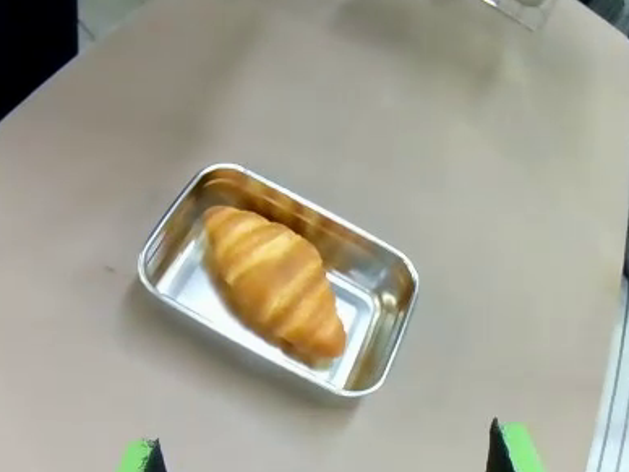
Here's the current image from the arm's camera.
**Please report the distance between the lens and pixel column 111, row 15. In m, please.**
1.858 m.

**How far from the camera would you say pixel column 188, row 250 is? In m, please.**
0.445 m.

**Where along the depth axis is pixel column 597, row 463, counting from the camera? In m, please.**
0.614 m.

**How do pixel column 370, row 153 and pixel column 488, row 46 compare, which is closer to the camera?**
Pixel column 370, row 153.

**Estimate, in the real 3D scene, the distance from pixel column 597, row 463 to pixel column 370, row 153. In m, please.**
0.454 m.

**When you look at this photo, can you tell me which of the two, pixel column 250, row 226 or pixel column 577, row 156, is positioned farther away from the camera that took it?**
Pixel column 577, row 156.

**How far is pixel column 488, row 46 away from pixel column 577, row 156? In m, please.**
0.191 m.

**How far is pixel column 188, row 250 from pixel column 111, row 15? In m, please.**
1.721 m.

